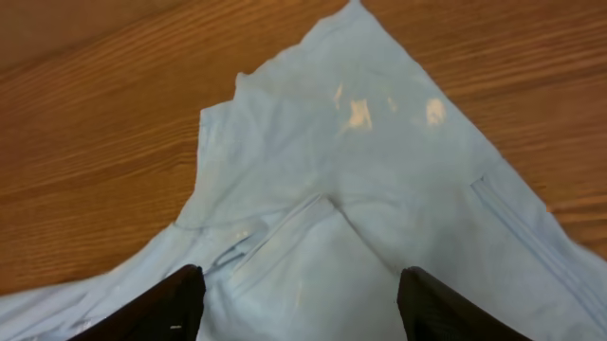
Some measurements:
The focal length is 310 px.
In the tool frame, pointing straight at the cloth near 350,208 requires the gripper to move down.
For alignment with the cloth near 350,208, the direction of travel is right.
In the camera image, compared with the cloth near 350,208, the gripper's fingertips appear lower.
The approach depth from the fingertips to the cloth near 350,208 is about 0.109 m.
